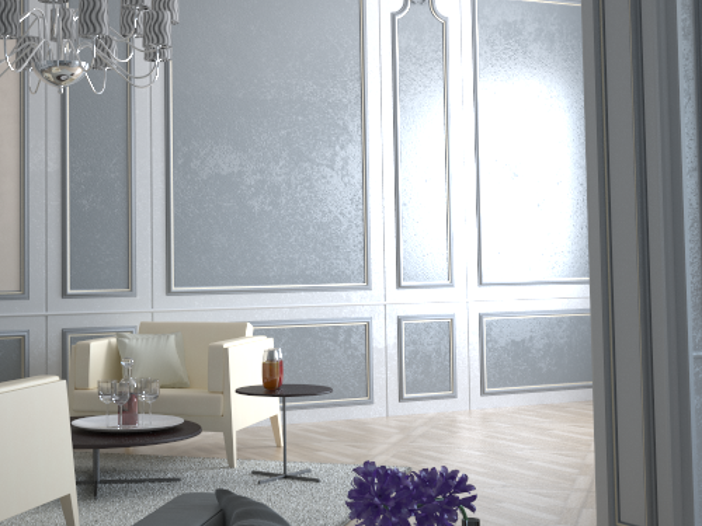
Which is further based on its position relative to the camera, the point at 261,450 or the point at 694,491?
the point at 261,450

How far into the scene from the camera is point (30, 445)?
12.8ft

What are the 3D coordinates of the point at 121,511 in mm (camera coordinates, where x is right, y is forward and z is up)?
(-852, 4630, -921)

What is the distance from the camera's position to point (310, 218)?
715 cm

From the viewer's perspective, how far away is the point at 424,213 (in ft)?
24.8

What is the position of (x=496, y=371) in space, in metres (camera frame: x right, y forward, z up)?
(0.88, 7.81, -0.66)

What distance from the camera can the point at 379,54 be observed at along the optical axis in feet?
24.3

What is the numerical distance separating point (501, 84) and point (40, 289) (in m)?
3.22

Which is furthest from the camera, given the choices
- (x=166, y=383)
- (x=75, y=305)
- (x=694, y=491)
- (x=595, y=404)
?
(x=75, y=305)

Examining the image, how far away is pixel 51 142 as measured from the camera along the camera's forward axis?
636 cm

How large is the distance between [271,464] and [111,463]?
0.73 metres

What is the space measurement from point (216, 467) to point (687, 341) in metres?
2.59

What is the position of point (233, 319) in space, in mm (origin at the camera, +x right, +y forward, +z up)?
(-650, 6896, -310)

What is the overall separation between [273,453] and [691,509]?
278 centimetres

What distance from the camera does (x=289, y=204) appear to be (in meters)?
7.08

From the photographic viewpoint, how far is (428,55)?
757cm

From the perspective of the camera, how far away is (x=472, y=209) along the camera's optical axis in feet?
25.4

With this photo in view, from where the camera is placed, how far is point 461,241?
769cm

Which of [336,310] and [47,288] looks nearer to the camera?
[47,288]

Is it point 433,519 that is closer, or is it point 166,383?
point 433,519

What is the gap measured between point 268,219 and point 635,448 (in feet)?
11.9

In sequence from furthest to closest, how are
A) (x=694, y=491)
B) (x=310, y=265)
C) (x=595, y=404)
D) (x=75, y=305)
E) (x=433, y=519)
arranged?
(x=310, y=265) > (x=75, y=305) > (x=595, y=404) > (x=694, y=491) > (x=433, y=519)

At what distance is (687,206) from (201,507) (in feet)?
8.19
